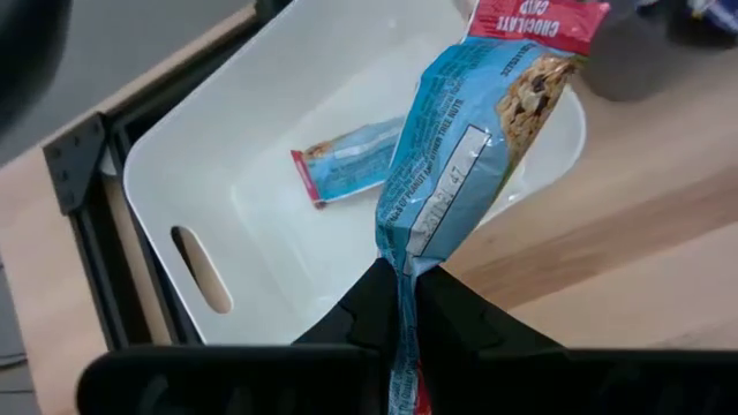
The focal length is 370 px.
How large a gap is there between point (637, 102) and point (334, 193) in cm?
18.4

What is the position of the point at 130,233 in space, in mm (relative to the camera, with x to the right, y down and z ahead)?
(-189, 17, 291)

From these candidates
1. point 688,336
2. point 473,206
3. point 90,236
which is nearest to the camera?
point 473,206

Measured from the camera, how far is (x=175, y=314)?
25.8 centimetres

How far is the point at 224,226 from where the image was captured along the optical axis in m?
0.241

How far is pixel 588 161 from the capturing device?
0.707 feet

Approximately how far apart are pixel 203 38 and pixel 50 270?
0.233 meters

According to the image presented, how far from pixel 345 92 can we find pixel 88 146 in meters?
0.203

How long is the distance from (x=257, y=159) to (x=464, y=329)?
230 millimetres

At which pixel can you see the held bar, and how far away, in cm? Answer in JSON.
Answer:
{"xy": [462, 161], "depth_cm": 8.3}

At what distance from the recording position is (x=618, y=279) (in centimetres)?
20.7

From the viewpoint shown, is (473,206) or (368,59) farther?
(368,59)

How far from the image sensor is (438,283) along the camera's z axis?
0.282ft

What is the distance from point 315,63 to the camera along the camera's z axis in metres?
0.222

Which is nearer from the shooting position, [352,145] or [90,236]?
[352,145]

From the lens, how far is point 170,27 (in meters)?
0.297

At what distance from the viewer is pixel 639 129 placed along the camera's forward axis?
210 mm

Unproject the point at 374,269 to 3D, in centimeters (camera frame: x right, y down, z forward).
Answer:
(0.1, 1.5, 9.6)
